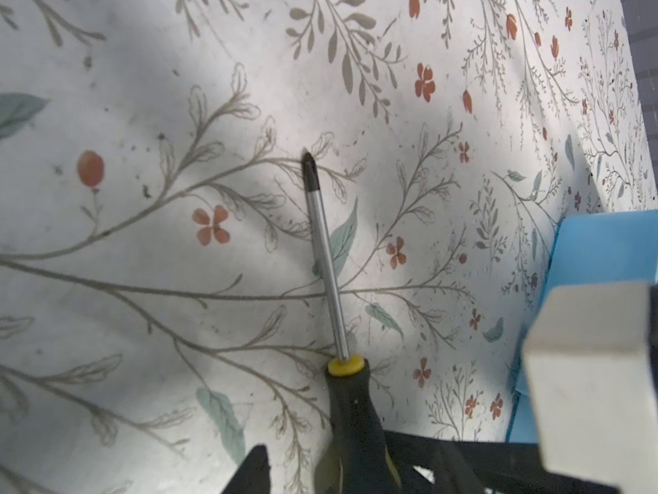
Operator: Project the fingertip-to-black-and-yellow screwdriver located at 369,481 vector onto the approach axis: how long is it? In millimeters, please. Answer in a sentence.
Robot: The approach-axis offset between the TCP and the black-and-yellow screwdriver located at 369,481 is 26 mm.
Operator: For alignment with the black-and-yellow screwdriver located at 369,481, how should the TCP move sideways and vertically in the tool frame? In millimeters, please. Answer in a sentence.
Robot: The horizontal and vertical correction to target the black-and-yellow screwdriver located at 369,481 is 8 mm to the right and 44 mm down.
